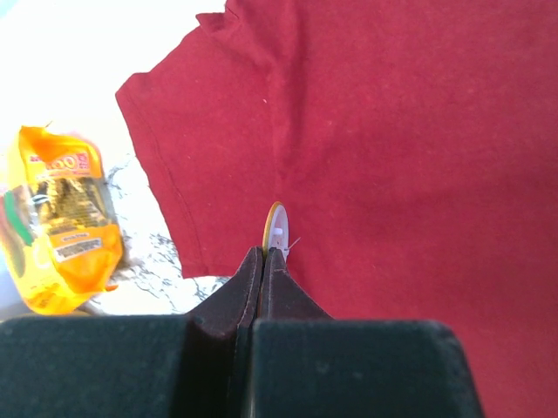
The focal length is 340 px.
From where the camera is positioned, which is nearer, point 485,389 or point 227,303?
point 227,303

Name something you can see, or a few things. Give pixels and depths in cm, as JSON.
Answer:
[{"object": "snack packet", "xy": [60, 228], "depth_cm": 30.3}, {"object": "marble table", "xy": [88, 52], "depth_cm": 33.3}]

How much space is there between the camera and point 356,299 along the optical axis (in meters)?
0.234

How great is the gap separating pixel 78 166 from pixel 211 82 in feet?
0.537

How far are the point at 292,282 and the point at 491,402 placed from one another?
0.182 metres

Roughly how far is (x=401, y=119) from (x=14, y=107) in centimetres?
47.0

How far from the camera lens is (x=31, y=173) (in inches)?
11.63

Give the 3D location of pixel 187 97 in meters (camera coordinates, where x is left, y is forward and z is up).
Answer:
(0.077, 0.276, 0.094)

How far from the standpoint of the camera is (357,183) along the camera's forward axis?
218 mm

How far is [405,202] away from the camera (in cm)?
20.6

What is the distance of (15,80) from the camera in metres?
0.411

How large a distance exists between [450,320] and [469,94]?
0.130m

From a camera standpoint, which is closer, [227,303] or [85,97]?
[227,303]

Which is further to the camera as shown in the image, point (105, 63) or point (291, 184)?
point (105, 63)

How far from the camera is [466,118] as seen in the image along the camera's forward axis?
182 mm

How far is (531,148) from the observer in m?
0.170

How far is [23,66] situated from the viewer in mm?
396

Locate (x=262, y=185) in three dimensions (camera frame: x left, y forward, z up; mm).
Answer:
(14, 254, 20)
